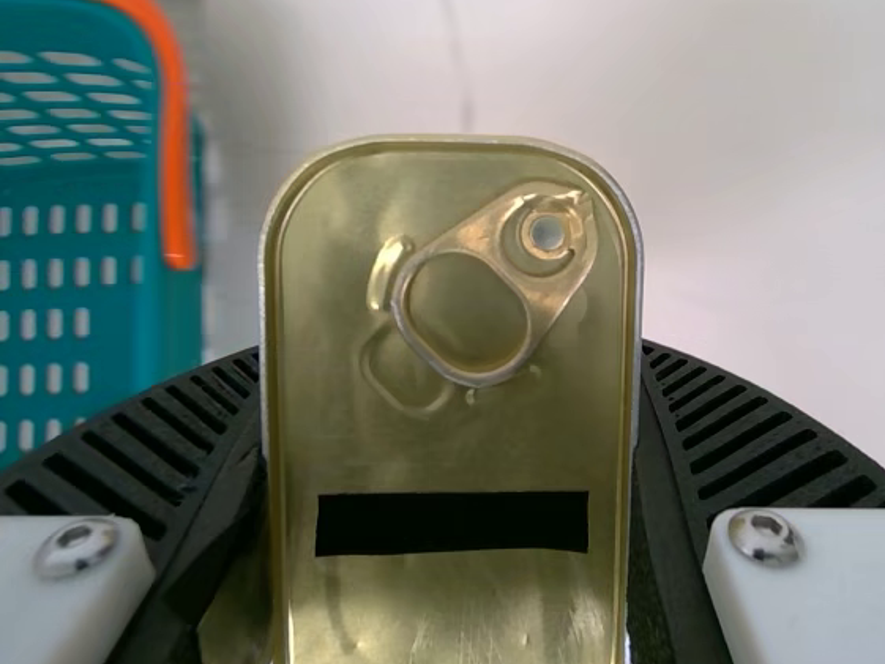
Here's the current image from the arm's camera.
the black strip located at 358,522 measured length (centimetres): 4.1
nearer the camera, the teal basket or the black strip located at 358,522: black strip
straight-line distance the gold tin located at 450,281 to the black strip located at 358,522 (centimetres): 3.9
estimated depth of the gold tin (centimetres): 9.1
